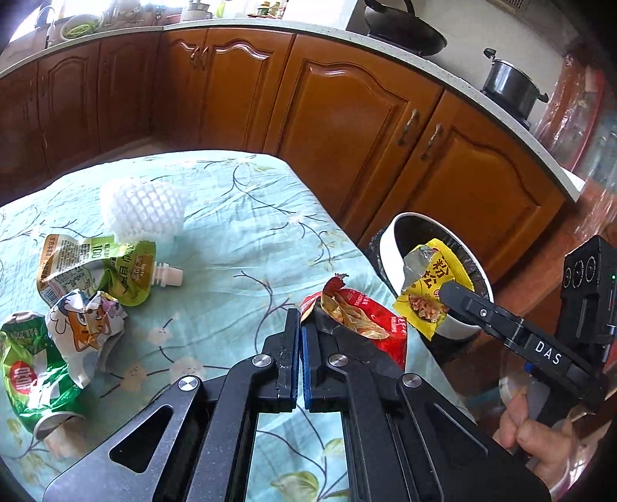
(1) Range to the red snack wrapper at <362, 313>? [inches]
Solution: 5.0 in
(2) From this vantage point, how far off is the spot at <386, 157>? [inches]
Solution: 22.3 in
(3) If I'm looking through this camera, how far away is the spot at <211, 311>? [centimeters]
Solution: 17.6 cm
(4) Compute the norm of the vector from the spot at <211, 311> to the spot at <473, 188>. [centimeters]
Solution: 63.1 cm
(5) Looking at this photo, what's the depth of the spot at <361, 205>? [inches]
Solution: 27.1 in
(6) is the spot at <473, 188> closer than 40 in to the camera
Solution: yes
